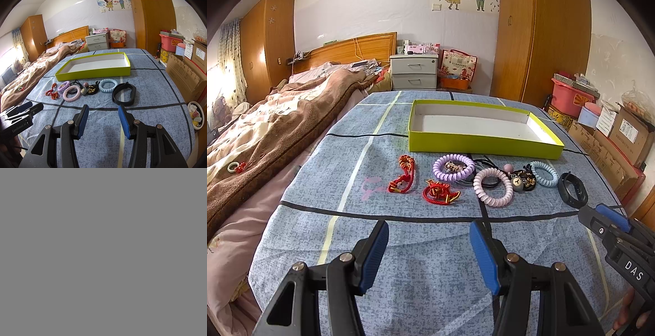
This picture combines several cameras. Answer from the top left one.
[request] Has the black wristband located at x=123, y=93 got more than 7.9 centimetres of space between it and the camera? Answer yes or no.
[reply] Yes.
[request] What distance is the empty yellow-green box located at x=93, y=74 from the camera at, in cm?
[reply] Looks like 25.0 centimetres.
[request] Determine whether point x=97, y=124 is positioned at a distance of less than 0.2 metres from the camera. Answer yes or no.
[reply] Yes.
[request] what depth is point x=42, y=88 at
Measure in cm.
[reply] It's roughly 27.1 centimetres from the lens.
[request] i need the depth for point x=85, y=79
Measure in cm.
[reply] It's 26.4 centimetres away.
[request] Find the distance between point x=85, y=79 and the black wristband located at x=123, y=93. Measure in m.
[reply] Roughly 0.139 metres.
